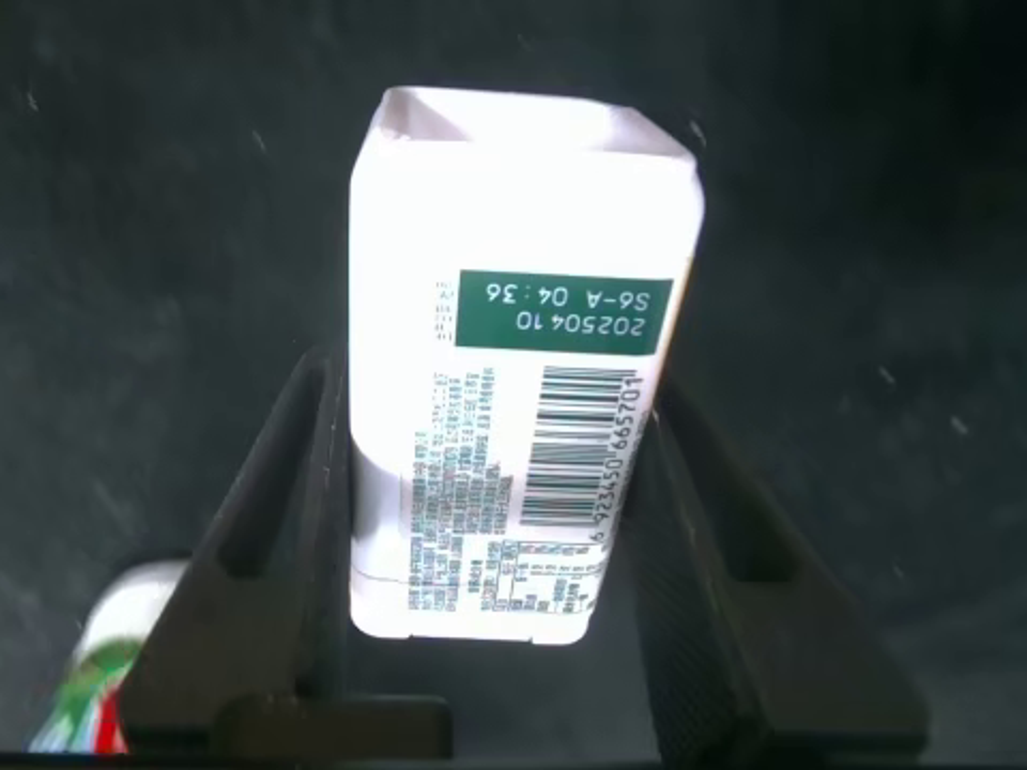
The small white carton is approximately 4.4 cm in width.
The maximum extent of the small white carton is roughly 9.2 cm.
